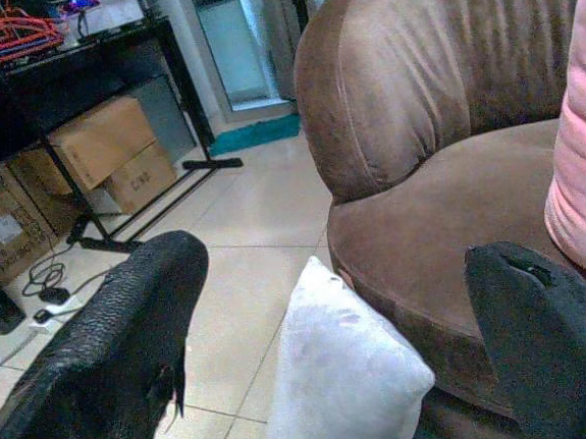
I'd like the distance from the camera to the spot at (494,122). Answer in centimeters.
The camera is 78 centimeters from the spot at (494,122).
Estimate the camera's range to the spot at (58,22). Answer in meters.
Maybe 1.62 meters.
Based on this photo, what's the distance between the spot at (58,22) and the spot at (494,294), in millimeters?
Roughly 1955 millimeters.
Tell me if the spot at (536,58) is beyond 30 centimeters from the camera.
Yes
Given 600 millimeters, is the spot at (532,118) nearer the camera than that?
No
